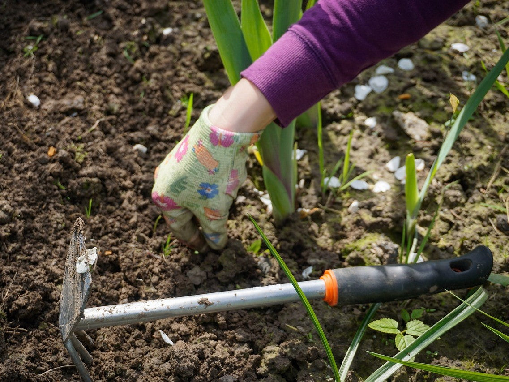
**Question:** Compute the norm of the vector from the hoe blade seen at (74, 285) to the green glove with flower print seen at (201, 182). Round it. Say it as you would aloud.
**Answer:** fourteen centimetres

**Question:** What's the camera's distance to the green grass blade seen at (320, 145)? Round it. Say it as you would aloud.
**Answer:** sixty-seven centimetres

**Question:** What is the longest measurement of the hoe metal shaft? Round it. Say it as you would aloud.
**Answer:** twenty centimetres

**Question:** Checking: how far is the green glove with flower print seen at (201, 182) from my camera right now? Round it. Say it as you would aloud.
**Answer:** sixty centimetres

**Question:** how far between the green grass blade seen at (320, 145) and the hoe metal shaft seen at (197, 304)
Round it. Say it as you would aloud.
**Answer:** twenty-one centimetres

